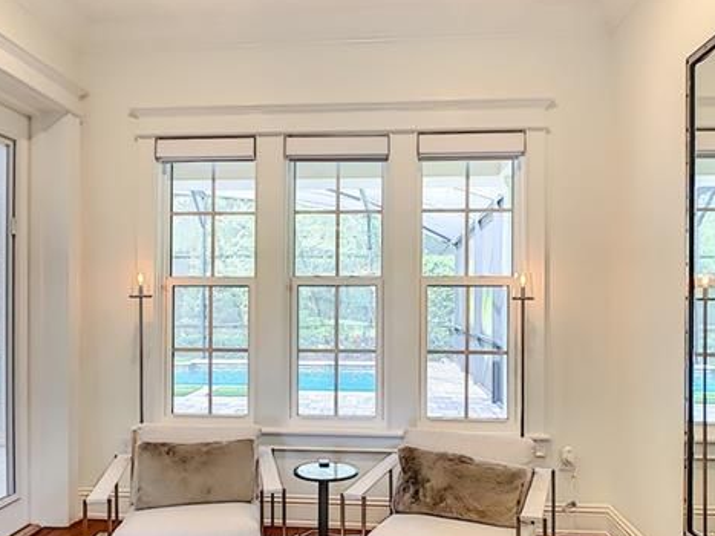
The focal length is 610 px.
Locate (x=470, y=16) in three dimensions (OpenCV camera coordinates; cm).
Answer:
(63, -139, 361)

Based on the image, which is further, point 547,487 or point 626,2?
point 626,2

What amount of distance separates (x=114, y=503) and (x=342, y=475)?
105 cm

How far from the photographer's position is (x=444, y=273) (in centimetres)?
367

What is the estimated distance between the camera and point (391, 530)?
251 centimetres

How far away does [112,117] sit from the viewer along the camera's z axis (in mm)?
3775

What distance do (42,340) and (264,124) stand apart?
1825 millimetres

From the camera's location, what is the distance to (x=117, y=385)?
3.67 meters

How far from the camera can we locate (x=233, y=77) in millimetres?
3736

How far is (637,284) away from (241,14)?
2627 mm

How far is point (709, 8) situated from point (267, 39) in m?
2.24

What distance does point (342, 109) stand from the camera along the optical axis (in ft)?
12.1

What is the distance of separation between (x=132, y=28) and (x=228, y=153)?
92 cm

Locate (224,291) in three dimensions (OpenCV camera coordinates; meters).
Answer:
(-0.82, 0.15, 3.75)

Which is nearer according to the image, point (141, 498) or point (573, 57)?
point (141, 498)

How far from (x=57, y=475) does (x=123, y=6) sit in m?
2.72

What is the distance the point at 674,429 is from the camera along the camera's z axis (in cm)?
271

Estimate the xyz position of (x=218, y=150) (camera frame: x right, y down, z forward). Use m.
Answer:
(-0.84, -0.69, 3.73)

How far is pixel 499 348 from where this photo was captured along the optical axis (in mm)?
3611

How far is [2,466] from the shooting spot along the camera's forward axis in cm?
328
